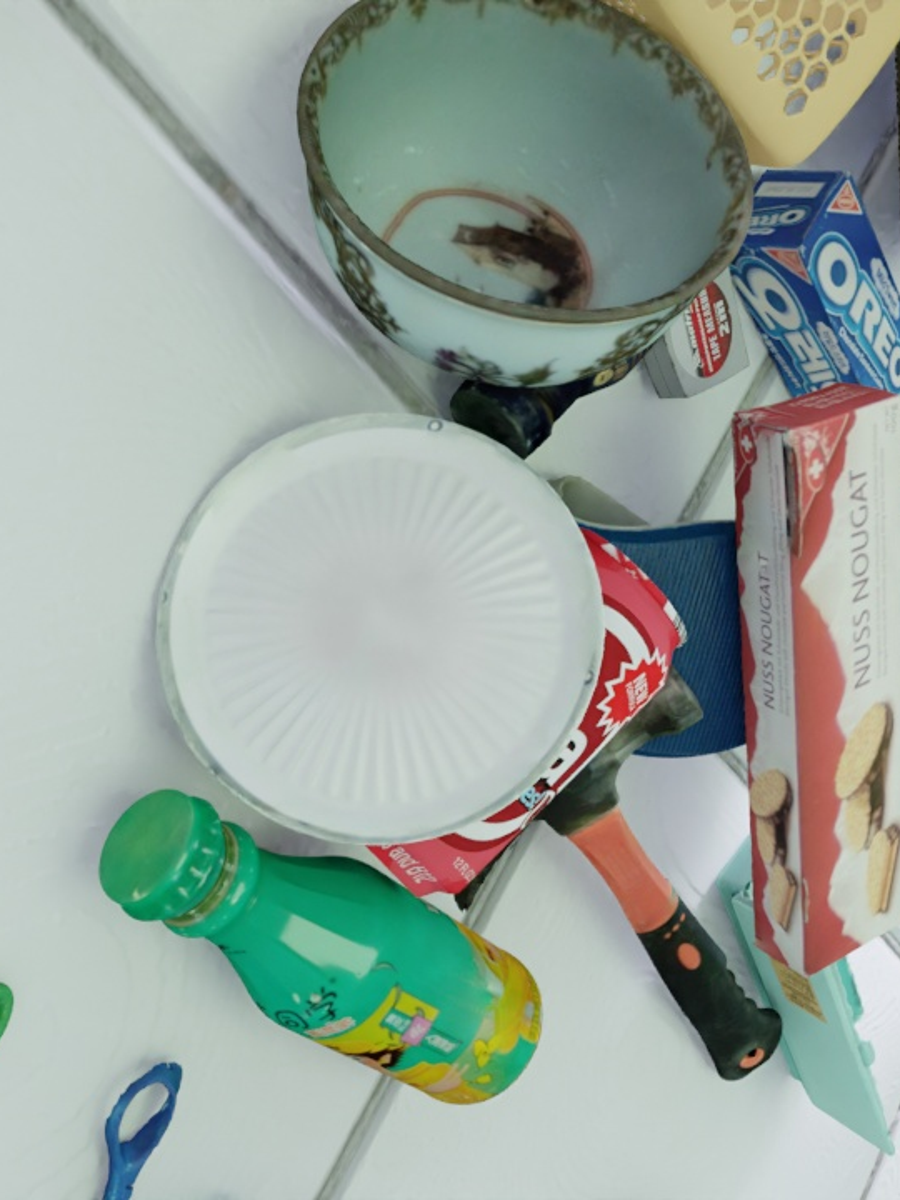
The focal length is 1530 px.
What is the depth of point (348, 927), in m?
0.551
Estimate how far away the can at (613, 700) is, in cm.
58.6
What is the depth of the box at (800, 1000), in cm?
87.4
